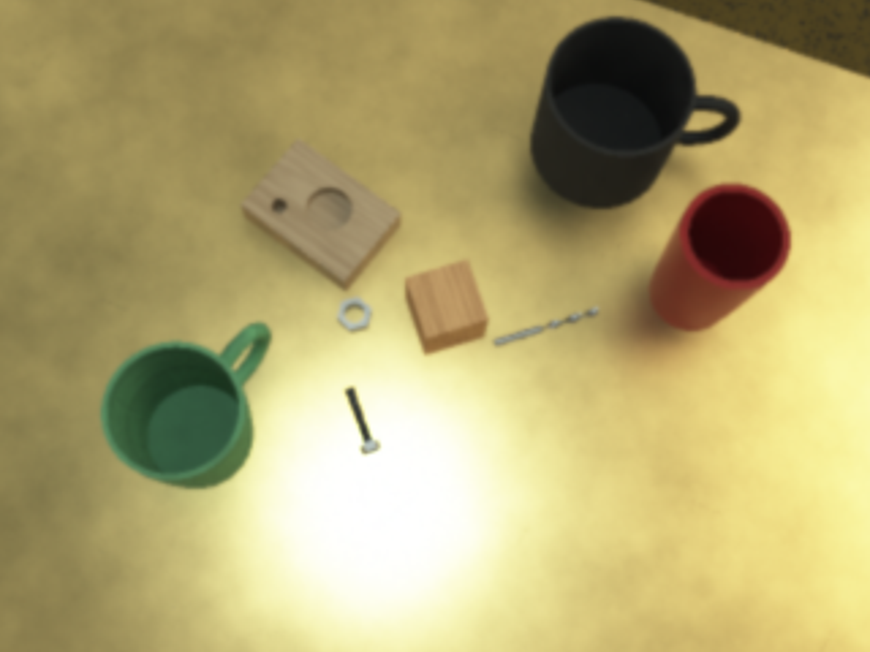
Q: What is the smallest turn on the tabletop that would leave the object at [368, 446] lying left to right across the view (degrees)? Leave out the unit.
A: 70
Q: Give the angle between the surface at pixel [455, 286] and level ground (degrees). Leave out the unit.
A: 0
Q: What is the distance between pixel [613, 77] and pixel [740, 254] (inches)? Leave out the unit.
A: 6
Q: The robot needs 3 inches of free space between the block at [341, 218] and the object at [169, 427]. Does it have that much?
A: Nope
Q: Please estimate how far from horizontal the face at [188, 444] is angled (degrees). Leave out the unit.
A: 0
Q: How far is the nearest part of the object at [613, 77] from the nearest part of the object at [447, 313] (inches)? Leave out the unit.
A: 3
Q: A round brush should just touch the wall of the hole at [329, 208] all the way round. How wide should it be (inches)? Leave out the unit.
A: 1
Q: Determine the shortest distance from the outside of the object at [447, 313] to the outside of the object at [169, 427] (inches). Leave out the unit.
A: 3
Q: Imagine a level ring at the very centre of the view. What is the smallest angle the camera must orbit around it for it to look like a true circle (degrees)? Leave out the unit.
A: 17
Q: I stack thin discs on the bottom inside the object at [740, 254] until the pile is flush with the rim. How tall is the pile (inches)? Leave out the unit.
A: 4
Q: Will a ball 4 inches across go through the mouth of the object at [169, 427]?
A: Nope
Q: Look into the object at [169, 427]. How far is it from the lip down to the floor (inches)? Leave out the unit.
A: 3
